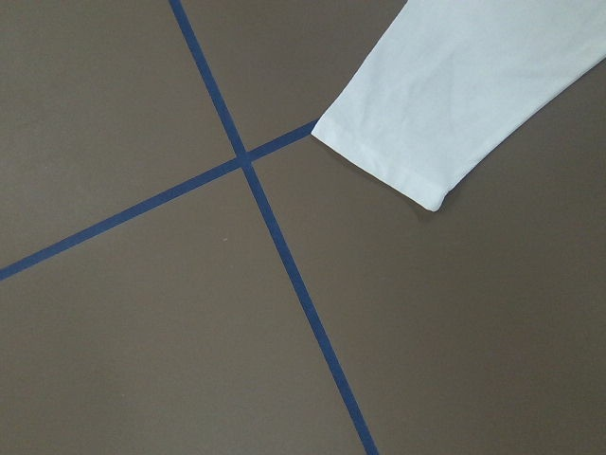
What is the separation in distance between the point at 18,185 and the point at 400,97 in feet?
1.22

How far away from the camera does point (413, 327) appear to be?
0.39 metres

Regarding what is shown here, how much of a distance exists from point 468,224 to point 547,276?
79 mm

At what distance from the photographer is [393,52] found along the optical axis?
0.39m

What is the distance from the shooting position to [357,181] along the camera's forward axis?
15.47 inches

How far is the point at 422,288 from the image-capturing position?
0.39m

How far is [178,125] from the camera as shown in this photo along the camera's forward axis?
41.0 centimetres

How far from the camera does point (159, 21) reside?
1.356 feet

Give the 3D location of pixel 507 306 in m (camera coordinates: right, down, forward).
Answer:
(0.175, 0.066, 0.378)

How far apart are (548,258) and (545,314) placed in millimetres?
48

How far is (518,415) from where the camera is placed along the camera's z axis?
0.38 m

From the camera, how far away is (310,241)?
0.40m

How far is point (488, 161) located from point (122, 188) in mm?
332

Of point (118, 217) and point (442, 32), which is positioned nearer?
point (442, 32)

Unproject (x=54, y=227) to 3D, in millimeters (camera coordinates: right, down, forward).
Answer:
(-239, -3, 422)

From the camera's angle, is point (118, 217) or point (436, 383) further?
point (118, 217)

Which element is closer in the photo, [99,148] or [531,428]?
[531,428]

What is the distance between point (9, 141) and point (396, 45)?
37.8cm

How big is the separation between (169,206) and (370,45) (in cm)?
23.4

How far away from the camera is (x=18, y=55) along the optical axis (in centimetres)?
42.8

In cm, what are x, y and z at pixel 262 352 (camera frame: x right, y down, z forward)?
(-3.7, 11.1, 40.1)
